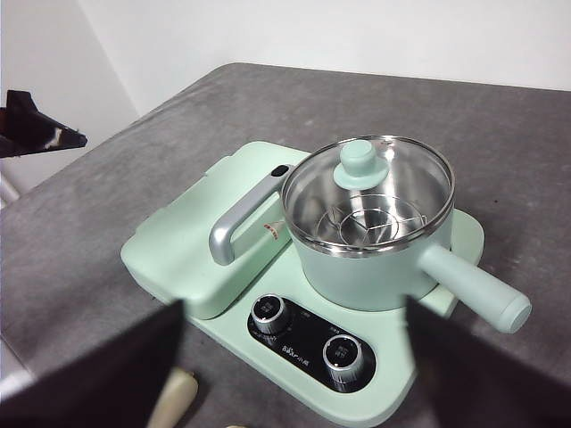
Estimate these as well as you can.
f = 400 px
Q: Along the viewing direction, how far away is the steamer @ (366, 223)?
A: Approximately 0.387 m.
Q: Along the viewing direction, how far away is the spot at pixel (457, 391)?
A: Approximately 0.090 m.
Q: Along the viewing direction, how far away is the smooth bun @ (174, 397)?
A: Approximately 0.385 m.
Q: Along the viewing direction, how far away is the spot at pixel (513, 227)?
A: Approximately 0.474 m.
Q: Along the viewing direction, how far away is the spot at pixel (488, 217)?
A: Approximately 0.494 m.
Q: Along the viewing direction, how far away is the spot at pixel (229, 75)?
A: Approximately 1.024 m.
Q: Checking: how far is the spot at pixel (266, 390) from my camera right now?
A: Approximately 0.402 m.
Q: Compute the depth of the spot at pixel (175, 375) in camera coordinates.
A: Approximately 0.398 m.
